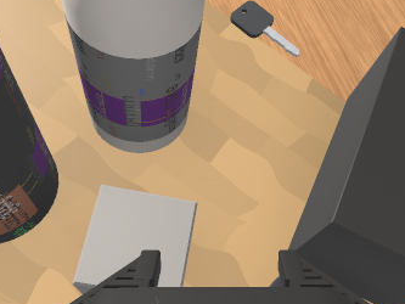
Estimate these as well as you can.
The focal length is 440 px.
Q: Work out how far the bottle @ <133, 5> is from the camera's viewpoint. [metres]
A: Roughly 0.167 m
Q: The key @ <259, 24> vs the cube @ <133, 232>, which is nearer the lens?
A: The cube
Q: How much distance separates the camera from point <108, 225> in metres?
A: Roughly 0.203 m
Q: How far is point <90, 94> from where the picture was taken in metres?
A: Roughly 0.230 m
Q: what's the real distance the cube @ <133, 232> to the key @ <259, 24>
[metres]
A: Roughly 0.189 m
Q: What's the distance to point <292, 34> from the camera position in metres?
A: Roughly 0.325 m
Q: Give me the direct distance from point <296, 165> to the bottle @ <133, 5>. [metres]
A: Roughly 0.153 m
